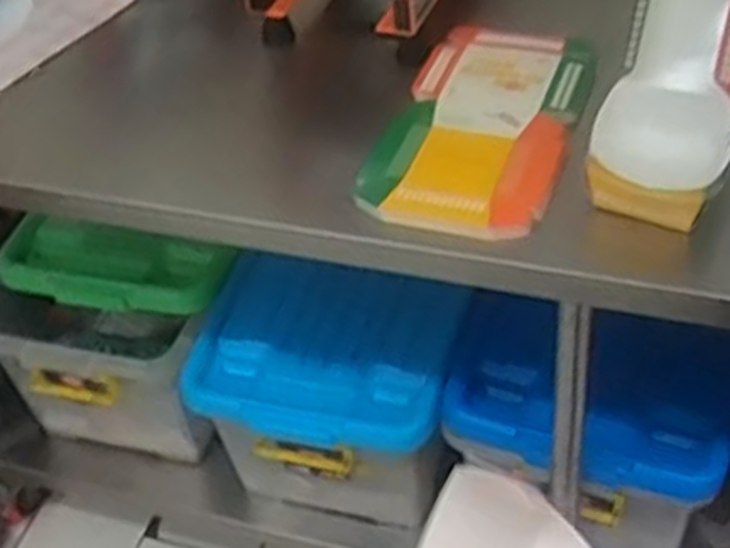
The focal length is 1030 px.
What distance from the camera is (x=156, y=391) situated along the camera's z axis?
1482 millimetres

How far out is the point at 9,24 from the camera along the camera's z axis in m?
1.32

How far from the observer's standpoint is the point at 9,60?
125.5 centimetres

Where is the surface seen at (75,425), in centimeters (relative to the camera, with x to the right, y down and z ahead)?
(-45.3, 23.6, 165.0)

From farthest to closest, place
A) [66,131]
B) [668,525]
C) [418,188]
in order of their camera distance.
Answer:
[668,525]
[66,131]
[418,188]

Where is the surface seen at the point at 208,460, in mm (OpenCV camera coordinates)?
(-233, 278, 1570)

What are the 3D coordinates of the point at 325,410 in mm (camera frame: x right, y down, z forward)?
(-51, 175, 1350)

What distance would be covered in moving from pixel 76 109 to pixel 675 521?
0.96m

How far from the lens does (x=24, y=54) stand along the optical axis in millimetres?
1260

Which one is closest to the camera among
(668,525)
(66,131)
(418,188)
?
(418,188)

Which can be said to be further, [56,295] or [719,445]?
[56,295]

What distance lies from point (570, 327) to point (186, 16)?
63.9cm

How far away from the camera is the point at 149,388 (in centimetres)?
147.0

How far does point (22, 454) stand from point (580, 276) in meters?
1.12

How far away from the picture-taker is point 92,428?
64.61 inches

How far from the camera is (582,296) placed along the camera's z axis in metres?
0.91

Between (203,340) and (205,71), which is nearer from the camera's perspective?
(205,71)

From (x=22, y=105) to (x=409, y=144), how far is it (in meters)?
0.48

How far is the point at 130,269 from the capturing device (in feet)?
5.03

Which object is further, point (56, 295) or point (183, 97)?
point (56, 295)

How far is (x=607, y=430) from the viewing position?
1246 mm

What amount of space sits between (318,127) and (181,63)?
212 mm

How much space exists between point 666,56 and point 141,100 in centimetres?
65.5
